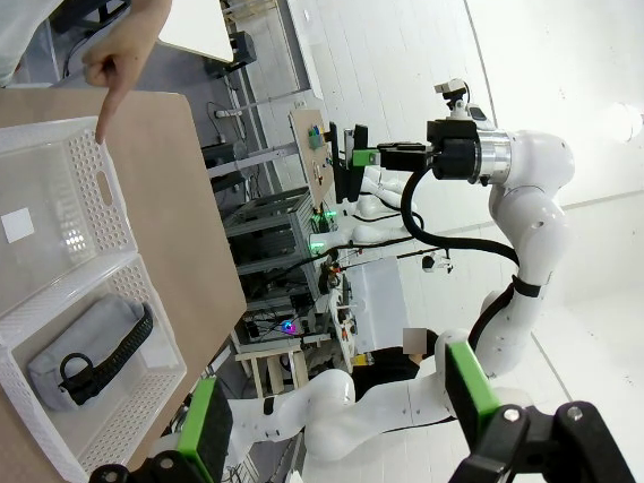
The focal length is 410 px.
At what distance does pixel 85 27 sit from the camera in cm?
157.0

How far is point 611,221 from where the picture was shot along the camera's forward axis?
146.49 inches

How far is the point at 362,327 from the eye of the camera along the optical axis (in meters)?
2.69

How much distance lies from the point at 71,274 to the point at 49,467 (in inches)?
10.47

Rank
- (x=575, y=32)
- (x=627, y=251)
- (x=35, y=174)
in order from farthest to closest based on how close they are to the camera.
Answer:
(x=627, y=251), (x=575, y=32), (x=35, y=174)

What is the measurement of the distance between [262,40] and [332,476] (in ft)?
13.29

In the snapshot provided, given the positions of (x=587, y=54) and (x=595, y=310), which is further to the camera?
(x=595, y=310)

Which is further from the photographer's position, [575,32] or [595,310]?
[595,310]

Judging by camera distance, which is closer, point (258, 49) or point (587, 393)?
point (587, 393)

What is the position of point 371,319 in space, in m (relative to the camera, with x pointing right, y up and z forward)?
(0.326, -0.510, 2.643)

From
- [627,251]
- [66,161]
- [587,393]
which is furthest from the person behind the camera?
[627,251]

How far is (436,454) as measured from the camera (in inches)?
108.13

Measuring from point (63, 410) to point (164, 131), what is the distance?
62.6cm

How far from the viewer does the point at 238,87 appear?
384.5cm

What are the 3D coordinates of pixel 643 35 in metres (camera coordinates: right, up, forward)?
(3.425, 2.237, 3.004)

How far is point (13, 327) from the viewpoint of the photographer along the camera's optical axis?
34.1 centimetres

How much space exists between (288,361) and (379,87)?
8.833ft

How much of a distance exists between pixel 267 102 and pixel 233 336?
2367 mm

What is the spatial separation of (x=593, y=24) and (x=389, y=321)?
144.60 inches

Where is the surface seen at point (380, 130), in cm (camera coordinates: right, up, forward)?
(58.5, 110.7, 397.7)

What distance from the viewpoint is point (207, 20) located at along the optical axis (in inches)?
46.57

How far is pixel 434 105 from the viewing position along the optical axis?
12.465 ft

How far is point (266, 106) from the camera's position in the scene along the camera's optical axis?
400.8 centimetres
